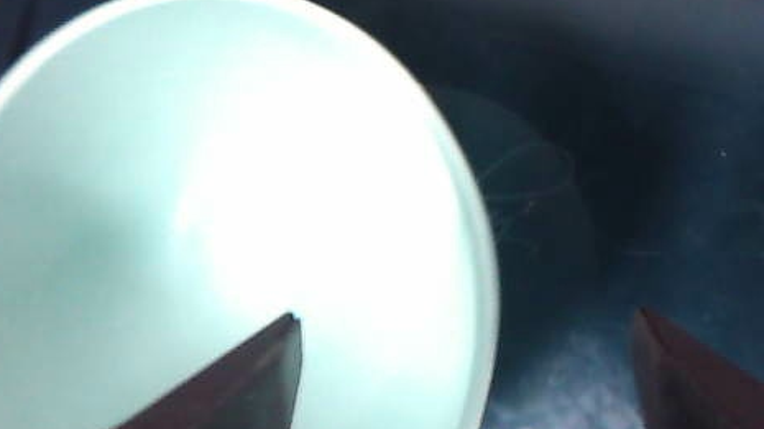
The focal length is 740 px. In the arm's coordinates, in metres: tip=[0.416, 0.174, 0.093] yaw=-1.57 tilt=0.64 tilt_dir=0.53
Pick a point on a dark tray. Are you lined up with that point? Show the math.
Dark tray: at (710, 122)
Where the gripper would land, going straight down: (469, 335)
Offset right in the image ≈ 0.038 m
Offset up in the image ≈ 0.045 m
Image right, in the arm's axes = (cos(yaw), sin(yaw)) = (cos(-1.57), sin(-1.57)) = (0.001, -1.000)
Image up, in the arm's axes = (-sin(yaw), cos(yaw)) = (1.000, 0.001)
Move = offset right × image right + offset up × image up = 0.038 × (0.001, -1.000) + 0.045 × (1.000, 0.001) = (0.045, -0.038) m
Goal = tip + move = (0.416, 0.174) + (0.045, -0.038) = (0.461, 0.136) m
Distance to move = √(0.045² + (-0.038)²) = 0.059 m
Lined up (within 0.02 m)? 0.059 ≥ 0.02, so no
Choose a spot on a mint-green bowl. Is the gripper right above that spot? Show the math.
Mint-green bowl: at (207, 160)
Where the gripper would land, going straight down: (469, 335)
Offset right in the image ≈ -0.081 m
Offset up in the image ≈ 0.038 m
Image right, in the arm's axes = (cos(yaw), sin(yaw)) = (cos(-1.57), sin(-1.57)) = (0.001, -1.000)
Image up, in the arm's axes = (-sin(yaw), cos(yaw)) = (1.000, 0.001)
Move = offset right × image right + offset up × image up = -0.081 × (0.001, -1.000) + 0.038 × (1.000, 0.001) = (0.038, 0.081) m
Goal = tip + move = (0.416, 0.174) + (0.038, 0.081) = (0.454, 0.255) m
Distance to move = √(0.038² + 0.081²) = 0.089 m
Lined up (within 0.02 m)? 0.089 ≥ 0.02, so no
